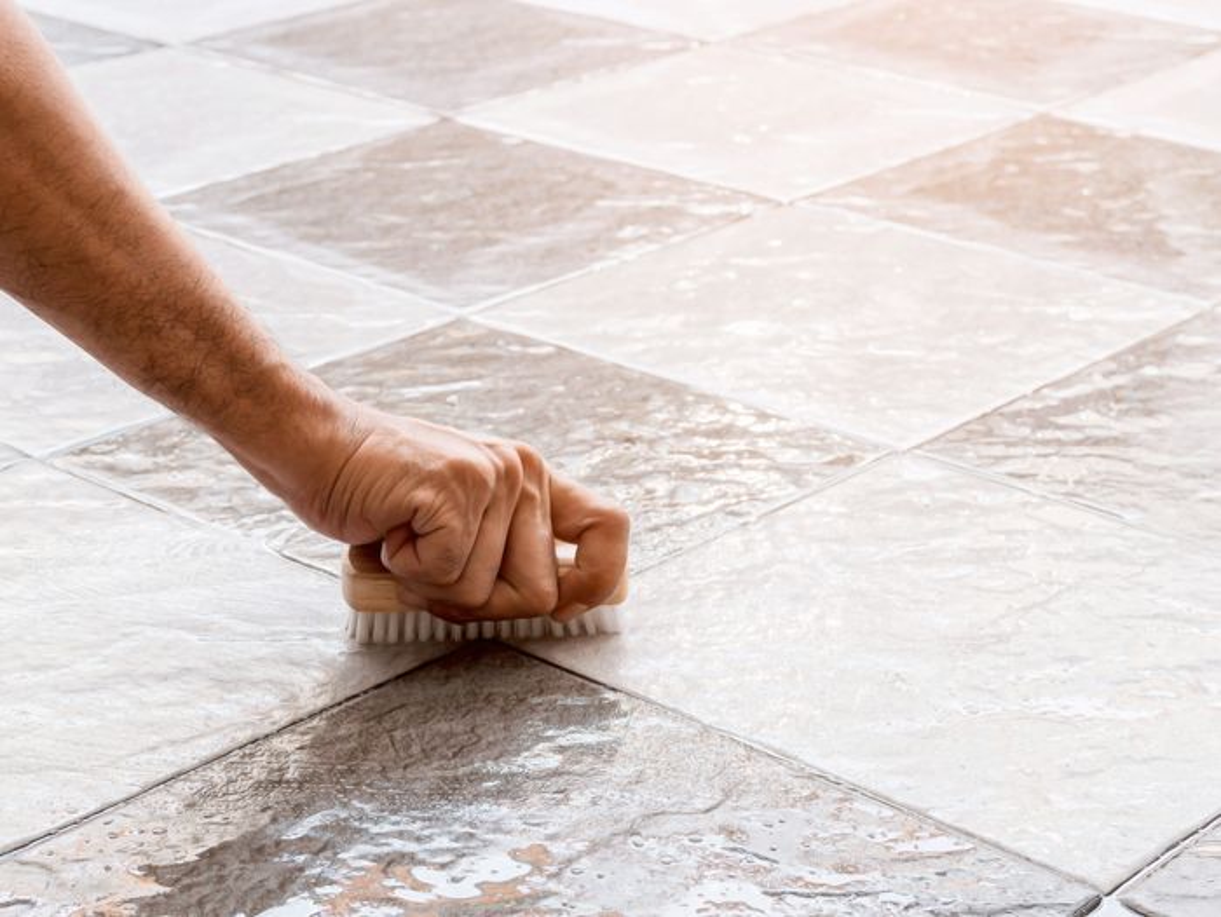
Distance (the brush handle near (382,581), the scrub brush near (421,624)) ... 0.03 m
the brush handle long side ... 0.15 m
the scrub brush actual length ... 0.14 m
